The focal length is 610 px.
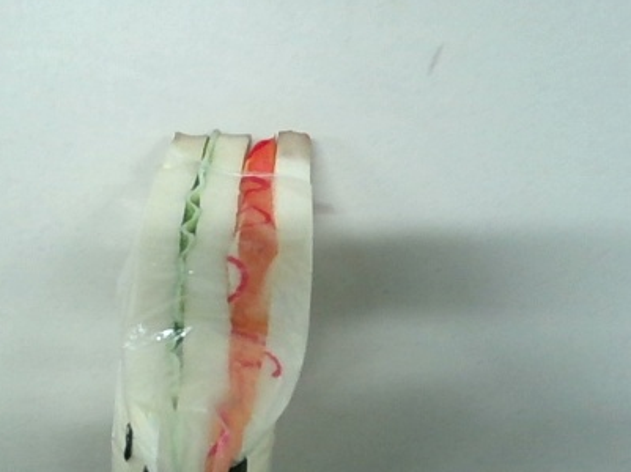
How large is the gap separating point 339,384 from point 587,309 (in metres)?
0.096

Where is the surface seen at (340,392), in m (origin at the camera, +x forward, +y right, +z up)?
(0.230, 0.009, -0.059)

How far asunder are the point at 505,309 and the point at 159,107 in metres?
0.144

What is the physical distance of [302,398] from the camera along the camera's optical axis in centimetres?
22.8

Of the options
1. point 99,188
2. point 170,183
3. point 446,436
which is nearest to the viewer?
point 170,183

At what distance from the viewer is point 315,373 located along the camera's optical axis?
0.228 metres

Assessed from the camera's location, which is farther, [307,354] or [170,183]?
[307,354]

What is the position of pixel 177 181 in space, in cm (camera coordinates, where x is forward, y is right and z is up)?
(18.1, -4.1, 1.6)

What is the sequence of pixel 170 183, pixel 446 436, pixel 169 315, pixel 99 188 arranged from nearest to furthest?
pixel 169 315
pixel 170 183
pixel 99 188
pixel 446 436

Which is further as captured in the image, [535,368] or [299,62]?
[535,368]

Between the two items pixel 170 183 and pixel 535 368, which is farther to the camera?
pixel 535 368

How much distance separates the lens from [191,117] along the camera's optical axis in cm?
21.1

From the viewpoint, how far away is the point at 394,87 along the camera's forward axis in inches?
8.57

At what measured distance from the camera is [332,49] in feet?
0.701

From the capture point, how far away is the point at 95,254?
0.702 ft

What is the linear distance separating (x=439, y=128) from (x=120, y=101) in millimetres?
111

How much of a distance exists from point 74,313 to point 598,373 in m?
0.198

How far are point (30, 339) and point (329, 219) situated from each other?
119mm

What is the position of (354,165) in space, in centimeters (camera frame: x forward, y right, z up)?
(22.0, 1.3, 2.4)

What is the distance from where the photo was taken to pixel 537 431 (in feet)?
0.789

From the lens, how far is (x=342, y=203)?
0.221 m

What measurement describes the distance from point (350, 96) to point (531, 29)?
6.4cm

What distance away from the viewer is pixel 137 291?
15.2 centimetres
